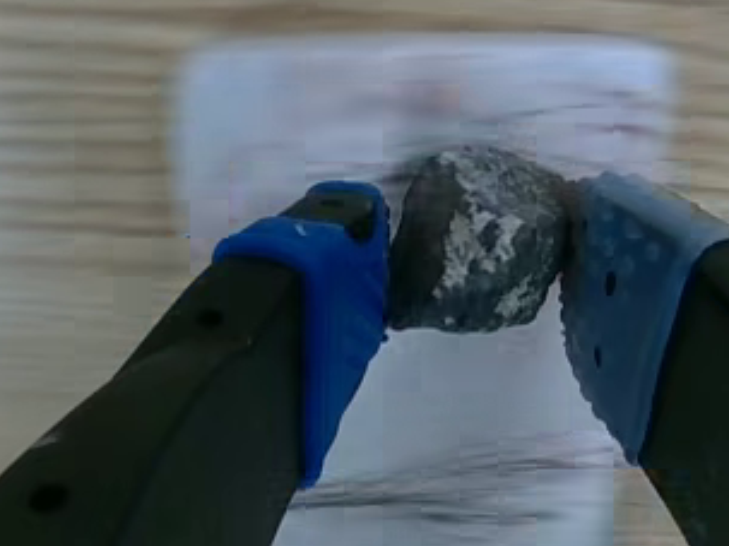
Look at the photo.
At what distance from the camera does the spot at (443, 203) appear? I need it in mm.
126 mm.
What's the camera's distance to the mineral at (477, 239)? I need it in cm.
12 cm.
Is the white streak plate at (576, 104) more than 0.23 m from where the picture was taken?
No.
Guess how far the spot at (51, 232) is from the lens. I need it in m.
0.14 m.
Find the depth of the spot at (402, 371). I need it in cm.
13 cm.
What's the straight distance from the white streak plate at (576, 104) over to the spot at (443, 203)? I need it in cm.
2 cm.
